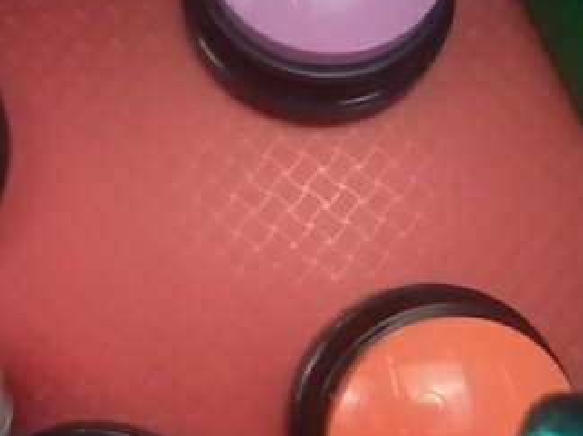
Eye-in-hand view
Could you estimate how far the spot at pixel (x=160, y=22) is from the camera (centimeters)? About 20.0 centimeters.
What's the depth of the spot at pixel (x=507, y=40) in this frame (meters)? Roughly 0.206 meters.
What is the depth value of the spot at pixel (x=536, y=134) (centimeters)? The spot at pixel (x=536, y=134) sits about 20.2 centimeters away.
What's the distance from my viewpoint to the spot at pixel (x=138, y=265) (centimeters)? It's about 18.8 centimeters away.
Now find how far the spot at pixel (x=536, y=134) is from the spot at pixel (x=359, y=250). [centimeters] About 7.2 centimeters, straight-line.
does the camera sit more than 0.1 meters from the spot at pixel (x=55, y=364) Yes.
